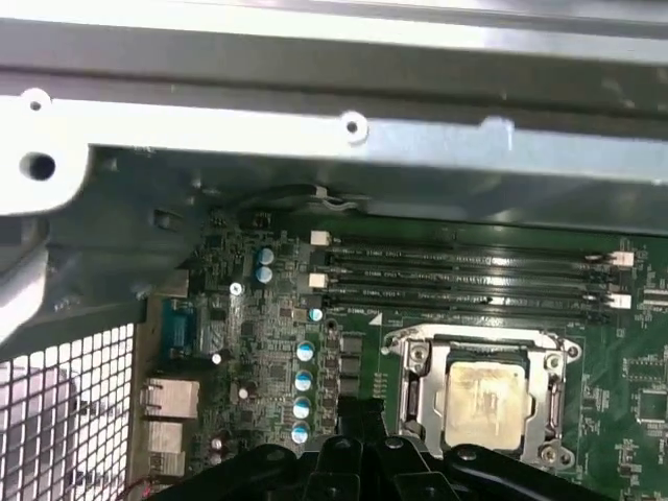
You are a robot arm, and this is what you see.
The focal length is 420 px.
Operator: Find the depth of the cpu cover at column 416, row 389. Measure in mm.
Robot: 209 mm
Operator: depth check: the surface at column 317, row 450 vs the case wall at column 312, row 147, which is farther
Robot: the surface at column 317, row 450
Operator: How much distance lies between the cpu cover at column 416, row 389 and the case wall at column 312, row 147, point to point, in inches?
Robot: 6.8 in
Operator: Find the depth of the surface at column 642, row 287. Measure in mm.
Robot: 215 mm
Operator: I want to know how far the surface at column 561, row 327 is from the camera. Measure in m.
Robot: 0.214 m
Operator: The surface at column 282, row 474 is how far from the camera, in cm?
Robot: 9.9 cm
